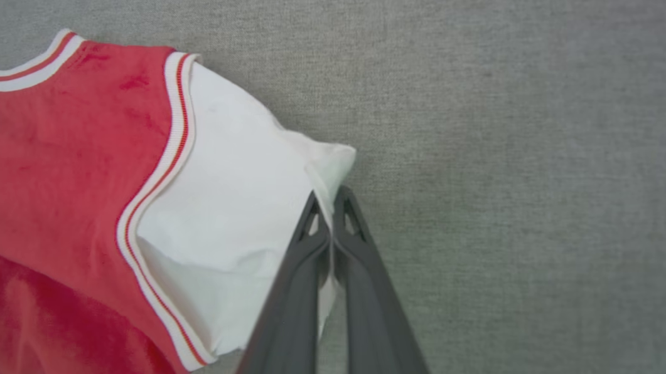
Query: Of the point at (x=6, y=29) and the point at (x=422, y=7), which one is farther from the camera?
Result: the point at (x=6, y=29)
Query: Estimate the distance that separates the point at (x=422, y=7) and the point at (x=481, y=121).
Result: approx. 6.2cm
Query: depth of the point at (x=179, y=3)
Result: approx. 16.8cm
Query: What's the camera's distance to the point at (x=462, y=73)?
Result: approx. 13.8cm
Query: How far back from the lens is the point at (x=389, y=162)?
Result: approx. 14.0cm
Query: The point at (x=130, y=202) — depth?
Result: approx. 14.9cm
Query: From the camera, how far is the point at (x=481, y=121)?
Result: approx. 13.5cm
